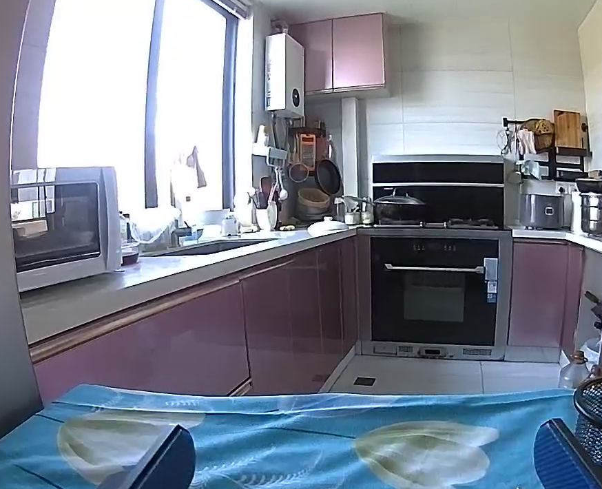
Tell me how far into the scene point (x=462, y=376) sits, measured from the camera.
1: 4.21 m 2: 2.97 m 3: 5.96 m 4: 2.10 m
Answer:
4
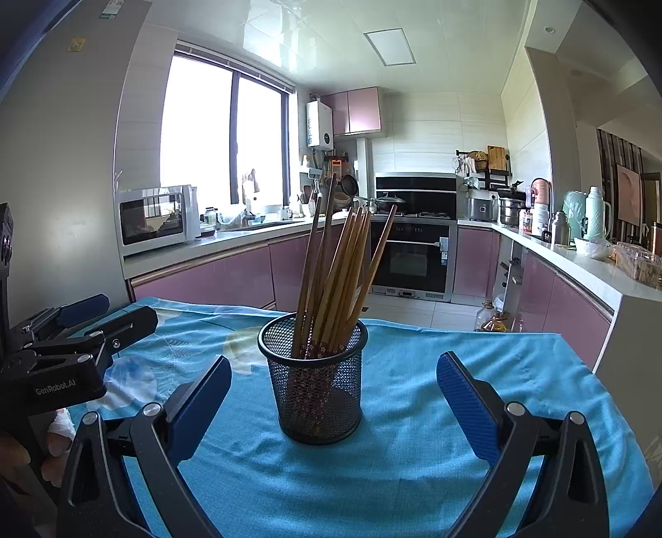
Tell me how far into the scene point (x=330, y=69) sits, measured from the camera.
1: 0.81 m 2: 1.76 m
Answer:
2
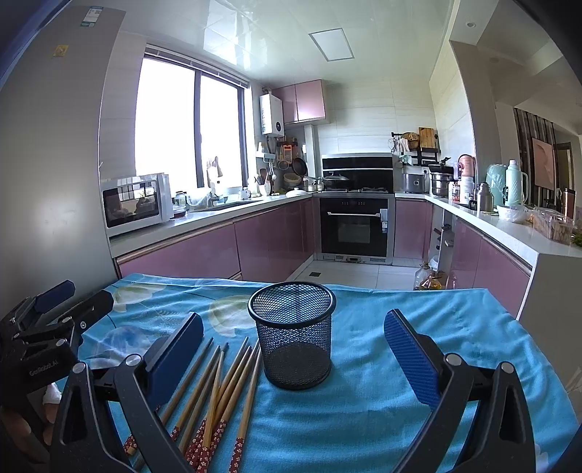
Tell me how far into the scene point (x=226, y=244) sits, measured from the camera.
1: 1.19 m 2: 0.70 m 3: 2.04 m
Answer:
1
